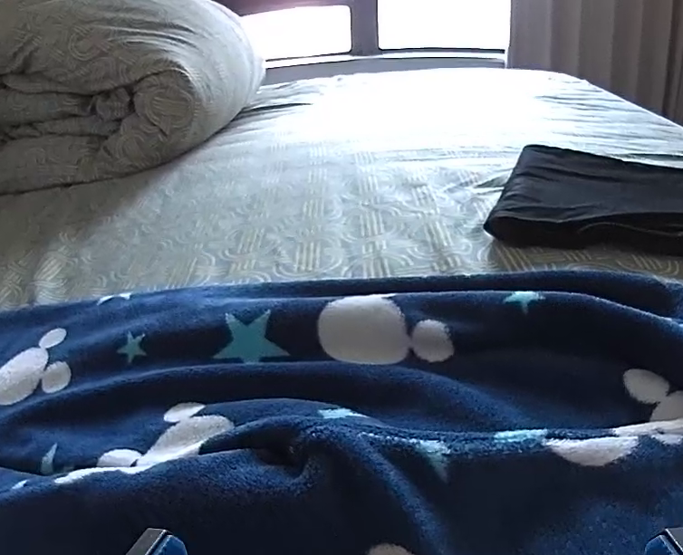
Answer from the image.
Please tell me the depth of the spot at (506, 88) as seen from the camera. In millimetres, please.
1300

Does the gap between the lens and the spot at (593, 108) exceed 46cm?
yes

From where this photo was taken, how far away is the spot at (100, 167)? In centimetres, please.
90.4

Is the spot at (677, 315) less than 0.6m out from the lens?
yes

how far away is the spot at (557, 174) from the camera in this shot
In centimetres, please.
61.9

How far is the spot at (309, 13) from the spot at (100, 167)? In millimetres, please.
1787

